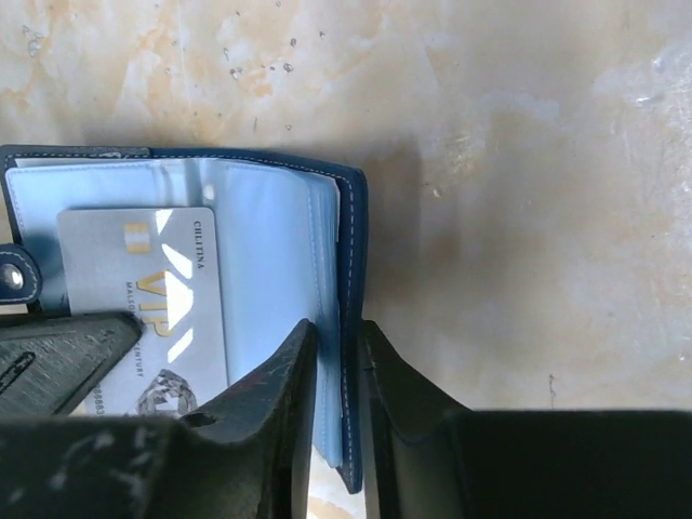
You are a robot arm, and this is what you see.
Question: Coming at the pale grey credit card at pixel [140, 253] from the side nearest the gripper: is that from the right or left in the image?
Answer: right

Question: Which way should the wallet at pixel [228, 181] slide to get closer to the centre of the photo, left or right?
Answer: right

